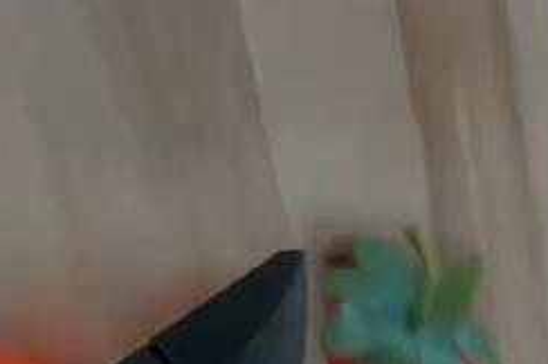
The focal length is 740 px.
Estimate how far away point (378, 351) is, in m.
0.159
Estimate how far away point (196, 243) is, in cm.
15.8
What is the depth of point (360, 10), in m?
0.151
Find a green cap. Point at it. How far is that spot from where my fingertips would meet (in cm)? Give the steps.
Where the fingertips would meet: pixel (456, 292), depth ~ 10.9 cm
Green cap: pixel (394, 340), depth ~ 15.9 cm
Ahead = object depth - fingertip depth = 15.9 - 10.9 = 5.0 cm
Right of the fingertips ~ -0.9 cm
Down from the fingertips ~ 1.9 cm
Straight-line distance = sqrt(ahead**2 + right**2 + down**2) = sqrt(5.0**2 + (-0.9)**2 + 1.9**2) = 5.4 cm
